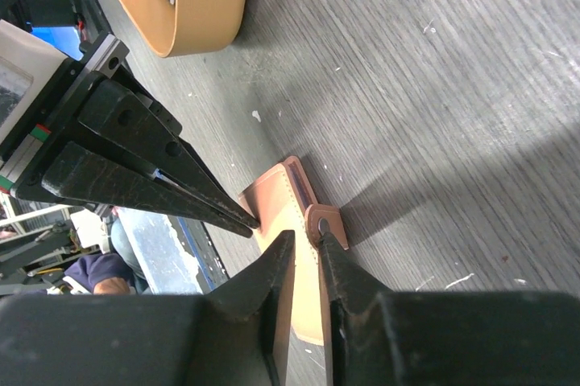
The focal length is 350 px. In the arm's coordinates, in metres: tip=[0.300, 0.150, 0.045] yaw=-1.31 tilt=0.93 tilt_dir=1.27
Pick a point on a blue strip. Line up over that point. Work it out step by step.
Blue strip: pixel (184, 227)
Spot straight below the gripper: (365, 211)
Error right in the image ≈ -0.293 m
Error up in the image ≈ -0.140 m
Image right, in the arm's axes = (cos(yaw), sin(yaw)) = (cos(-1.31), sin(-1.31)) = (0.258, -0.966)
Image up, in the arm's axes = (-sin(yaw), cos(yaw)) = (0.966, 0.258)
Move = error right * image right + error up * image up = -0.293 * (0.258, -0.966) + (-0.140) * (0.966, 0.258) = (-0.211, 0.247) m
Goal = tip + move = (0.300, 0.150) + (-0.211, 0.247) = (0.089, 0.397) m
Distance to move = sqrt((-0.211)^2 + 0.247^2) = 0.325 m
Lined up before the move (within 0.02 m)? 0.325 >= 0.02, so no
